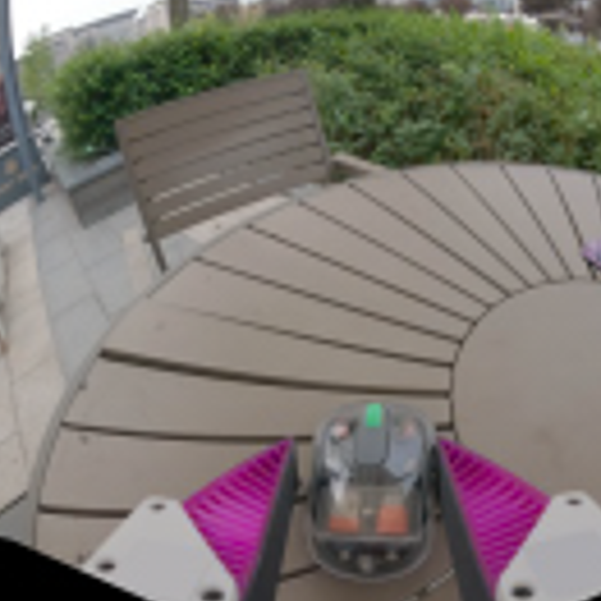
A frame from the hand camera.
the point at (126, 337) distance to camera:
32.6 centimeters.
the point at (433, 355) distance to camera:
26.0 centimeters.
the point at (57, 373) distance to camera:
149.8 centimeters.
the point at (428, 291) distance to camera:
31.3 centimeters.
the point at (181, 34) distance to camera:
270.9 centimeters.
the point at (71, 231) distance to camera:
269.6 centimeters.
